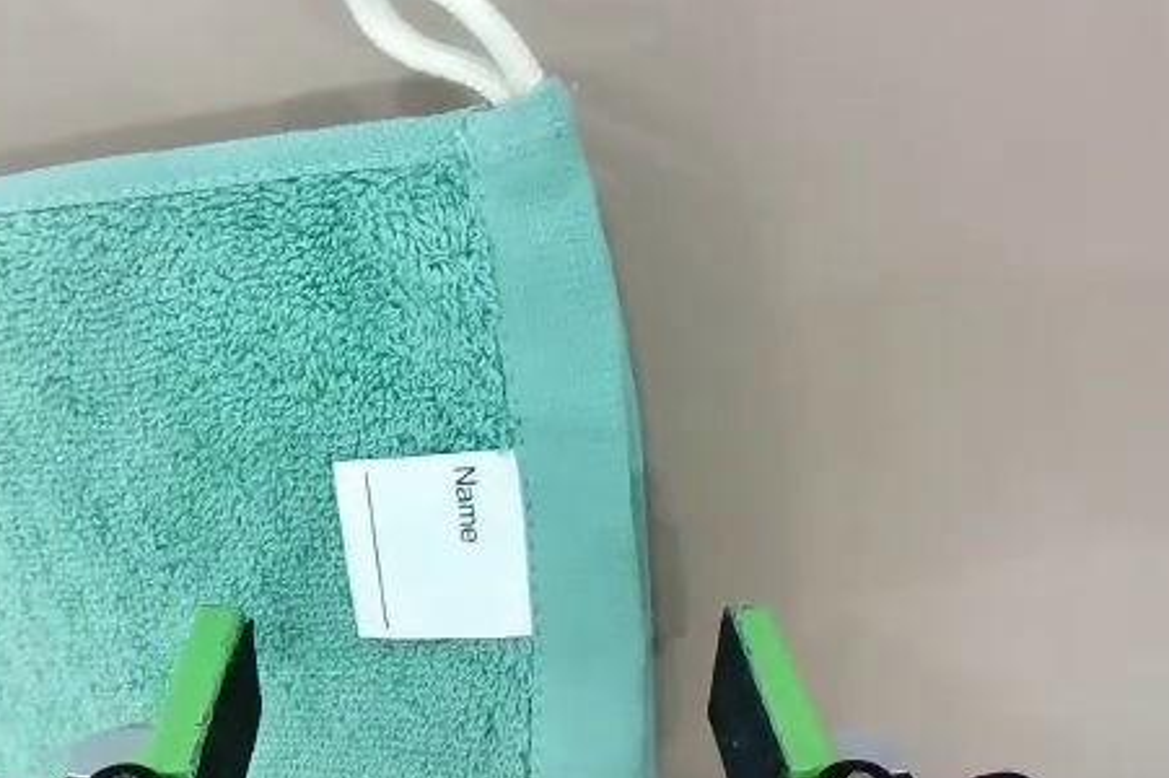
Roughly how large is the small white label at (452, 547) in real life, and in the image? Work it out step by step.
True size ≈ 3.0 cm
Endpoints: (348, 556), (524, 541)
Size in pixels = sqrt((524 - 348)^2 + (556 - 541)^2) = 177 px
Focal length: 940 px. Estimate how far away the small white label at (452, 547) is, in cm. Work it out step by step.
Depth = focal length * true size / size in pixels = 940 * 3.0 / 177 = 15.9 cm
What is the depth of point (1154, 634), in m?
0.154
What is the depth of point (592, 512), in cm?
14.6
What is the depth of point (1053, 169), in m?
0.142
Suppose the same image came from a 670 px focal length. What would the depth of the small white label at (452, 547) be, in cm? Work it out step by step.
Depth = focal length * true size / size in pixels = 670 * 3.0 / 177 = 11.4 cm
